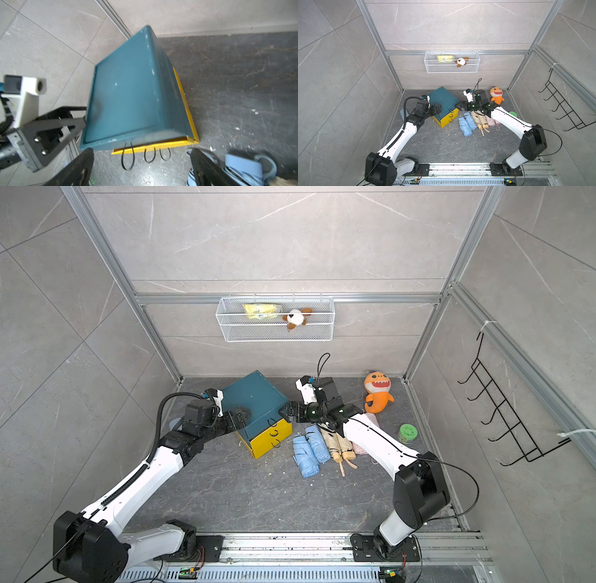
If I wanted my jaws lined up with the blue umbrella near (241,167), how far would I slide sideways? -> right by 19.0 cm
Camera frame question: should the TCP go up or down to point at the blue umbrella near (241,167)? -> down
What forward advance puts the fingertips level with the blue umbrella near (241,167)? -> ~6.4 cm
